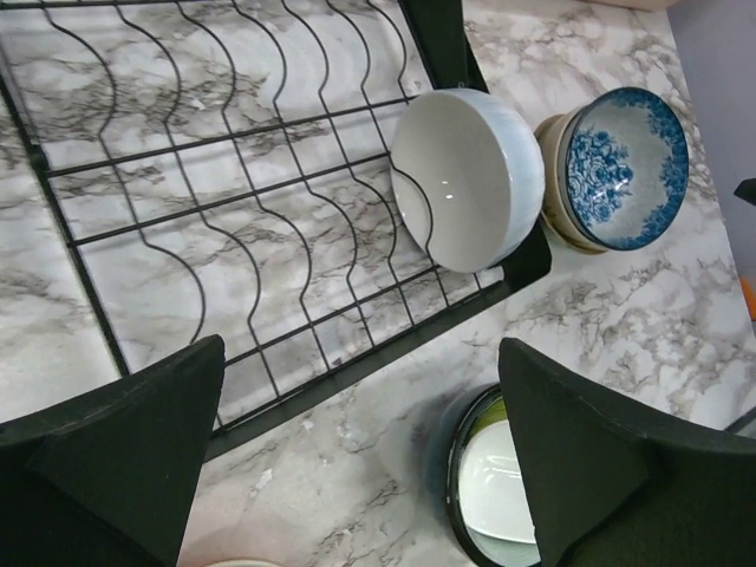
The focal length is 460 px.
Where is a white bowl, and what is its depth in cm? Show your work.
Pixel: (463, 147)
Endpoints: (440, 92), (496, 261)
Span in pixels = sqrt((496 - 440)^2 + (261 - 92)^2) = 178 px
Real span ≈ 10.7 cm
Distance from the camera = focal length * real span / span in pixels = 460 * 10.7 / 178 = 27.7 cm
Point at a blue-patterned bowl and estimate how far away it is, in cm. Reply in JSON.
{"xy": [623, 188], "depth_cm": 39.1}
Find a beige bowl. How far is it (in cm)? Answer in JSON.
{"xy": [549, 135], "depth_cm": 34.8}
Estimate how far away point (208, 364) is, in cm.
13.4
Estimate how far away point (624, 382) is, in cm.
46.9
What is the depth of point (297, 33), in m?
0.345
